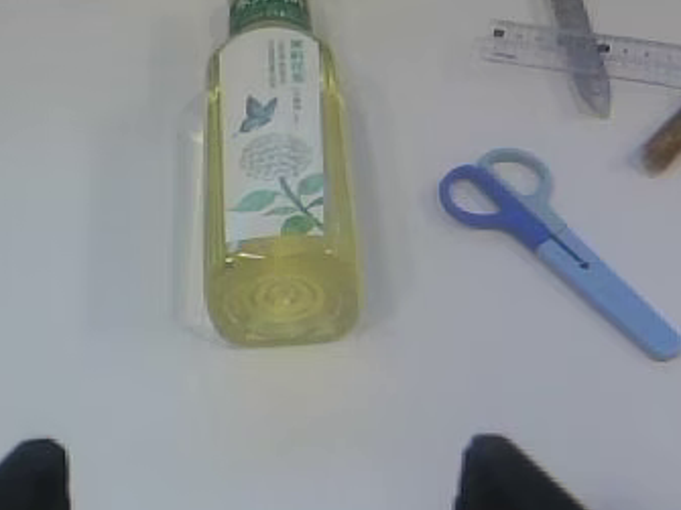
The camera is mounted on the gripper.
The gap from the gripper tips to the bottle at (279, 163) is around 27.7 cm.
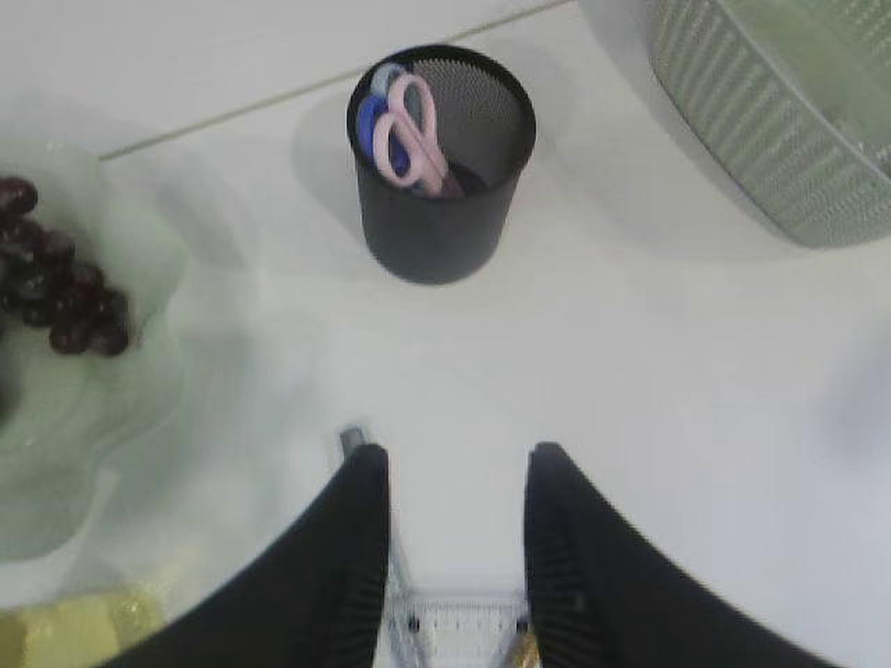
The gap from the gripper tips to the ruler at (467, 619) is around 23.9 cm.
